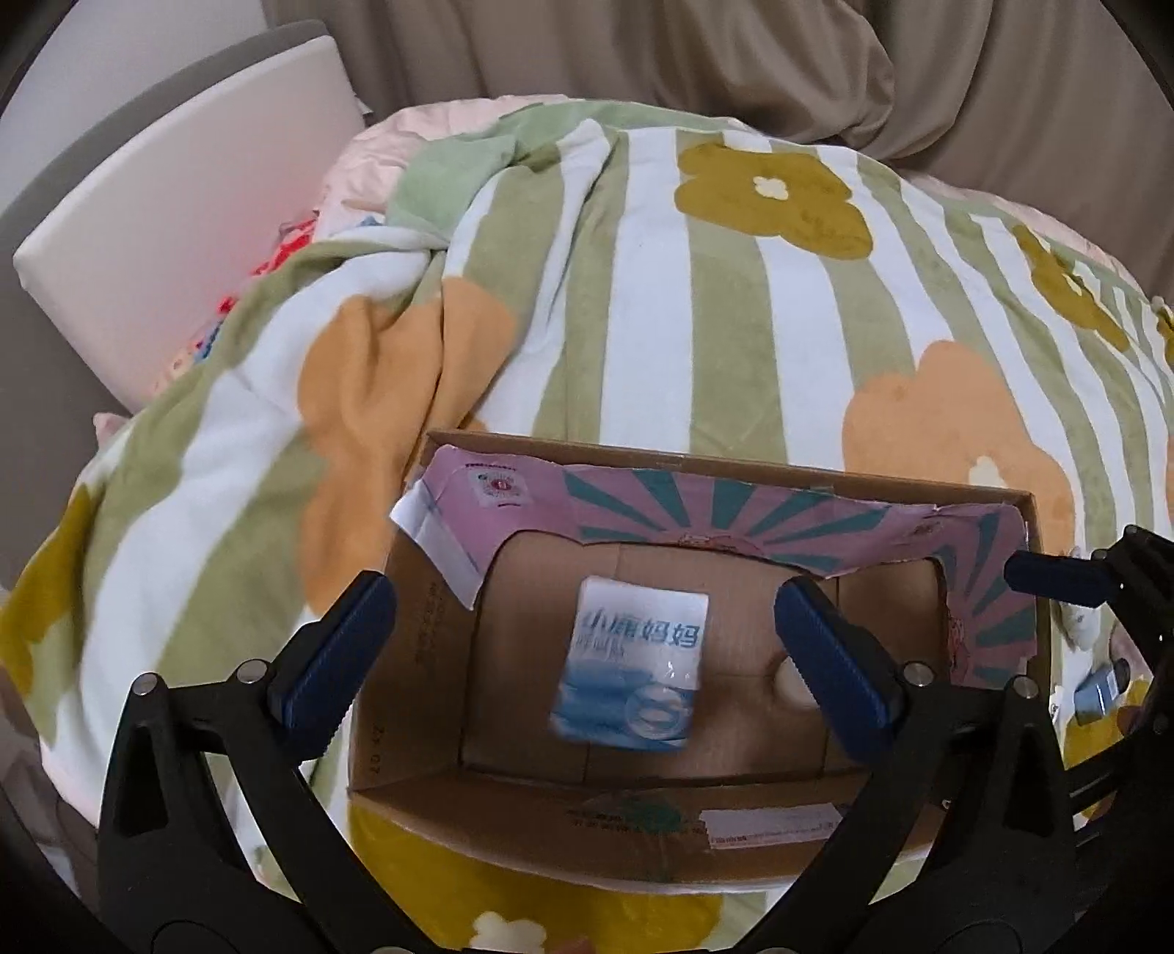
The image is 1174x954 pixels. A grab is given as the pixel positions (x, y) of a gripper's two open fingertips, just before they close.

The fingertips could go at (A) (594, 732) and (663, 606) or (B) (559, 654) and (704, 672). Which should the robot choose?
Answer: B

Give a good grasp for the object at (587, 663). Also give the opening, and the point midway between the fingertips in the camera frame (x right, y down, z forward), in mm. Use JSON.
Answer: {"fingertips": [[550, 652], [712, 671]], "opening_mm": 89, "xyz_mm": [23, 116, 221]}

